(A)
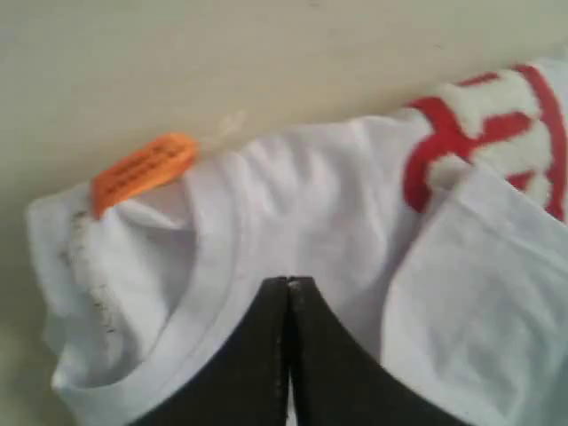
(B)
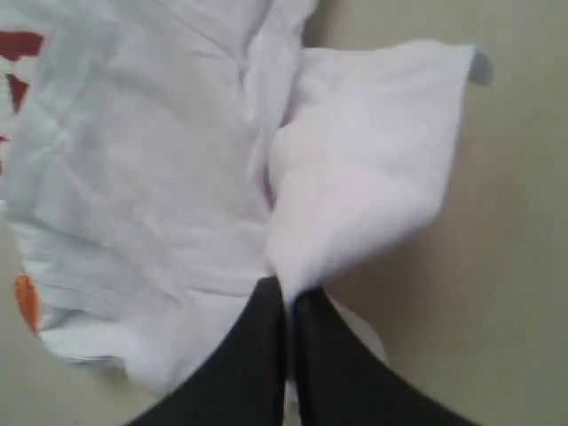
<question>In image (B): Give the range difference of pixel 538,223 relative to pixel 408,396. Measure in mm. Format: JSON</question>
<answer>{"value_mm": 104}</answer>
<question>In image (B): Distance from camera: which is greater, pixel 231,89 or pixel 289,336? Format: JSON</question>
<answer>{"value": "pixel 231,89"}</answer>
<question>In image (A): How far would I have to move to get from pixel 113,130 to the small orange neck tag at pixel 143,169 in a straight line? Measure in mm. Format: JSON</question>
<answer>{"value_mm": 51}</answer>
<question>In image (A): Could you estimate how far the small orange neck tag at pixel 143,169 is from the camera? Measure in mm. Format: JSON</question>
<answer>{"value_mm": 181}</answer>
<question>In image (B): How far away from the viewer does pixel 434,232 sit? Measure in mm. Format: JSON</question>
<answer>{"value_mm": 190}</answer>
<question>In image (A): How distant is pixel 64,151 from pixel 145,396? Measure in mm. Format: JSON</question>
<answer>{"value_mm": 119}</answer>
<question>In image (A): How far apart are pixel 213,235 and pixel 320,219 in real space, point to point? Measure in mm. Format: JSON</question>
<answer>{"value_mm": 51}</answer>
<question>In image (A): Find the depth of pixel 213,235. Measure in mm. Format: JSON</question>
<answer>{"value_mm": 191}</answer>
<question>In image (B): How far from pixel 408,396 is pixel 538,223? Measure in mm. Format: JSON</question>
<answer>{"value_mm": 133}</answer>
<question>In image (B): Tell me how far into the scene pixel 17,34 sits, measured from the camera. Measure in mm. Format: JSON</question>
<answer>{"value_mm": 228}</answer>
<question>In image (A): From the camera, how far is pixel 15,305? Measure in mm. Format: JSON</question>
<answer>{"value_mm": 203}</answer>
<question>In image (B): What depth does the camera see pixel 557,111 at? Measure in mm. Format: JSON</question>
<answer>{"value_mm": 153}</answer>
